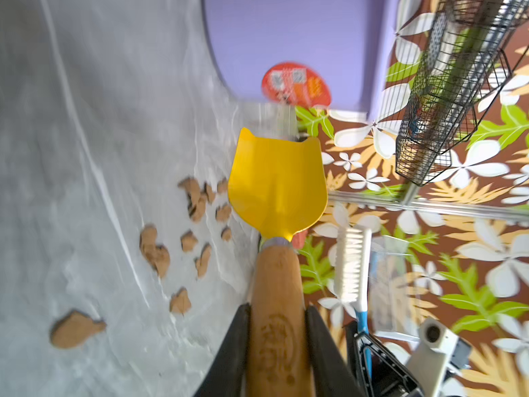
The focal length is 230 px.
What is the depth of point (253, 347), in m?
0.076
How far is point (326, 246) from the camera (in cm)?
91.9
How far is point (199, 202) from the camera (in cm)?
26.9
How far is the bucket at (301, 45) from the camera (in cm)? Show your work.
True size ≈ 17.0 cm
Edges: (212, 54), (389, 54)
Size in the image = 389 − 212 = 177 px
Depth = focal length × true size ÷ size in the image = 230 × 17.0 ÷ 177 = 22.1 cm
